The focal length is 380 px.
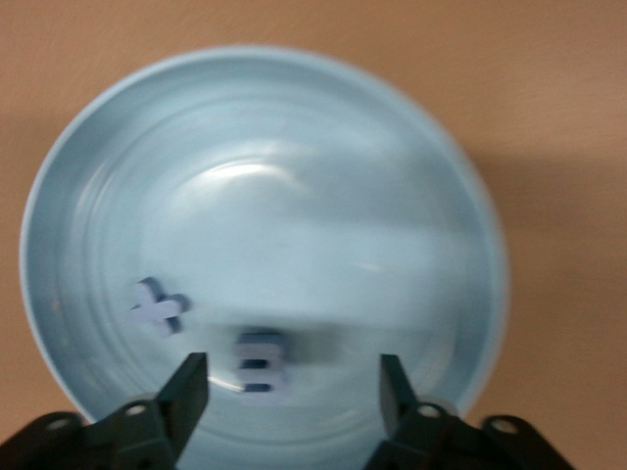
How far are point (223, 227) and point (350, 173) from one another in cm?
6.1

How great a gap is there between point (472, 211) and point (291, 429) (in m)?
0.14

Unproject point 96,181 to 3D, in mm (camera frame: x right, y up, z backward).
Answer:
(-94, 25, -161)

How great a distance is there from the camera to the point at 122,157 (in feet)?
0.52

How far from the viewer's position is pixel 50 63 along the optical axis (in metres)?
0.16

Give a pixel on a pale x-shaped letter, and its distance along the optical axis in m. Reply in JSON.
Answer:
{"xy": [157, 310], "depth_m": 0.176}

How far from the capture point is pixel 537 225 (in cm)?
16.6

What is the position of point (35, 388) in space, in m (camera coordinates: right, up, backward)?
(-0.153, -0.081, -0.205)

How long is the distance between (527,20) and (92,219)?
0.20 m

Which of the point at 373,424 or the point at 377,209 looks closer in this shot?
the point at 377,209

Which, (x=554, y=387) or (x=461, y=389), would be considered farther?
(x=554, y=387)

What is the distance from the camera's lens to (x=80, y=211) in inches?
6.48

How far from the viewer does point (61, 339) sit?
17.2 cm

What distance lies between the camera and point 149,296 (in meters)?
0.17

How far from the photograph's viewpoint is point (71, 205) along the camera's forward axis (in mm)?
161

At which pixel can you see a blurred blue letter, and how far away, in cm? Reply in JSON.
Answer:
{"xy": [263, 360], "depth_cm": 18.4}

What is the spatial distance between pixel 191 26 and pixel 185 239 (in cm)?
9.0

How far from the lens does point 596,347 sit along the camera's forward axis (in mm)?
180
